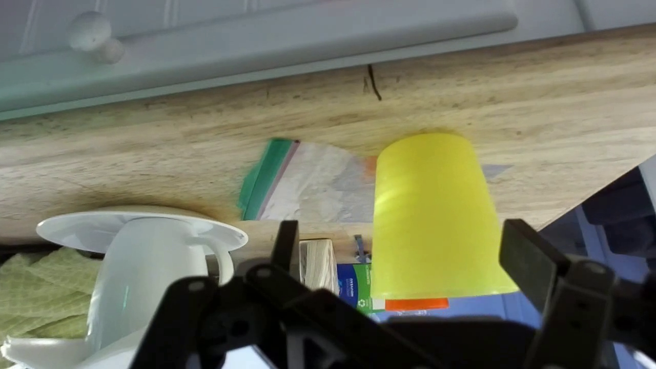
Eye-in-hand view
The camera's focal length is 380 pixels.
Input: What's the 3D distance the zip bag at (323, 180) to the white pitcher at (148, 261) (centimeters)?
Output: Somewhere around 15.6 cm.
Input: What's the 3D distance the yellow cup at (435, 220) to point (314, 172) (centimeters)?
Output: Somewhere around 10.0 cm.
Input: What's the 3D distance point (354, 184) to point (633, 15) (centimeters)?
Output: Somewhere around 18.1 cm.
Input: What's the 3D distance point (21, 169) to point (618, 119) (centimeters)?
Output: Somewhere around 35.2 cm.
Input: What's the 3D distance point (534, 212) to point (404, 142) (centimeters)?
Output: Somewhere around 24.9 cm.
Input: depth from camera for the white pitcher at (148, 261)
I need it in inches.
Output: Around 11.8 in.
